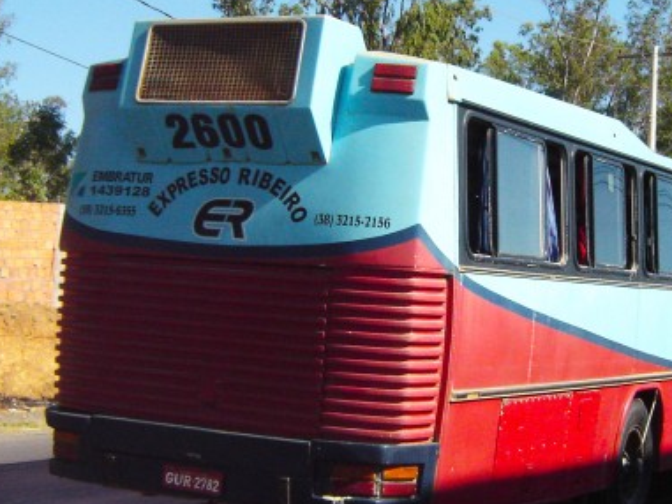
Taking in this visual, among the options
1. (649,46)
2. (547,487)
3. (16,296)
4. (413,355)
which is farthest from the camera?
(649,46)

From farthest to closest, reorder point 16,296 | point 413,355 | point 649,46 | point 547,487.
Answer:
1. point 649,46
2. point 16,296
3. point 547,487
4. point 413,355

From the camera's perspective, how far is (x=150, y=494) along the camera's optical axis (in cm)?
710

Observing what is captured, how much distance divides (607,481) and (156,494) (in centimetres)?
362

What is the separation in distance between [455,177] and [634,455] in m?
3.86

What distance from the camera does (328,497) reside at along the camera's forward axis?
20.8 feet

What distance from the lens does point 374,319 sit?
6.37 m

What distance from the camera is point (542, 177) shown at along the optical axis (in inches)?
306

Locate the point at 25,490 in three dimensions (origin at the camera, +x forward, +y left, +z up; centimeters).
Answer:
(1016, 268, -207)

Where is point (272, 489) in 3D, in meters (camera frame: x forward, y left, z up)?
(6.48, 0.35, -1.32)

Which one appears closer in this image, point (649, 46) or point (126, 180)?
point (126, 180)

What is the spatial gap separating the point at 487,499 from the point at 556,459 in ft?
3.34

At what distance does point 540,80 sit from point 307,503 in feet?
149

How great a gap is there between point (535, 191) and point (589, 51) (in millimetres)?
43801

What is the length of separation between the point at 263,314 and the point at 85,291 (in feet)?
4.44

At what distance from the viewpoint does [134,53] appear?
24.2ft

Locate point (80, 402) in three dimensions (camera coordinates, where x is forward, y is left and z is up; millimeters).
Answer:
(7346, 1593, -942)

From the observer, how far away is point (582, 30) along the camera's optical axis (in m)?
50.7

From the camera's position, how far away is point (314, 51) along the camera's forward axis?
6.66 m

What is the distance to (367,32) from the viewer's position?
33167 millimetres

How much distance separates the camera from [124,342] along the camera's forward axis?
716 centimetres

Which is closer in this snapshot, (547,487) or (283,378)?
(283,378)
